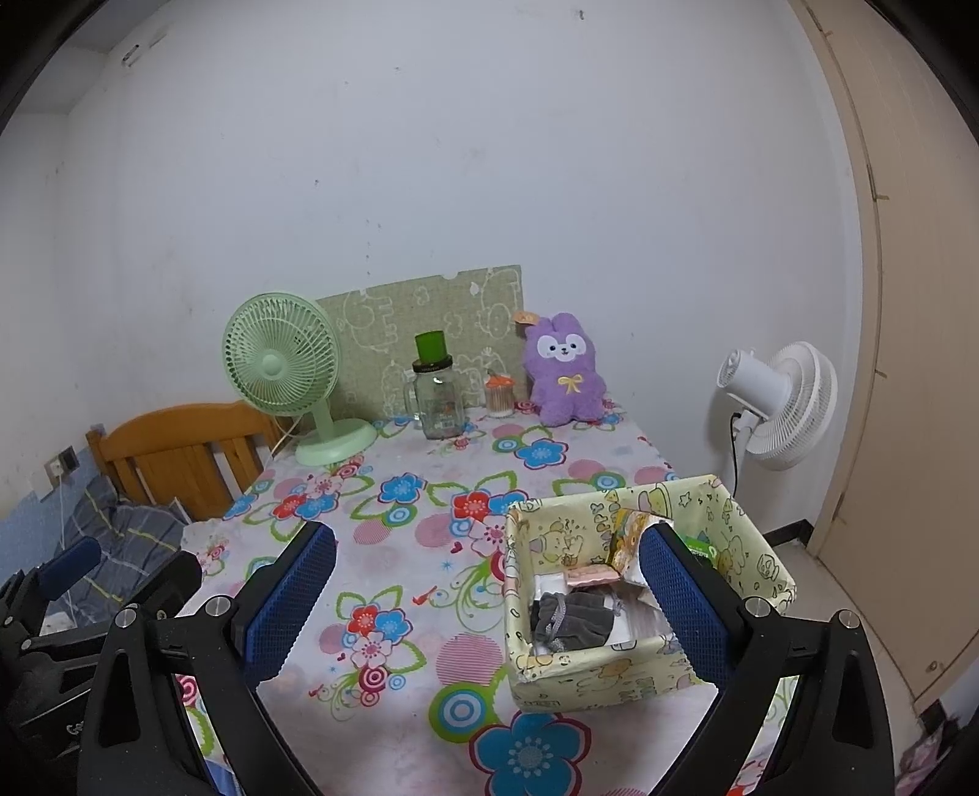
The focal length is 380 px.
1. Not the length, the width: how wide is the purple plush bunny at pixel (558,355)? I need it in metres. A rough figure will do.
0.12 m, roughly.
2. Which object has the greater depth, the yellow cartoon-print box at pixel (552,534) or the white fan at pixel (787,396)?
The more distant is the white fan.
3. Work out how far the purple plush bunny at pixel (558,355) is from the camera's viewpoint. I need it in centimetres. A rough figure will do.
66 cm from the camera.
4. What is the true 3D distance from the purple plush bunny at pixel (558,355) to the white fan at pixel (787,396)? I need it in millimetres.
It comes to 493 mm.
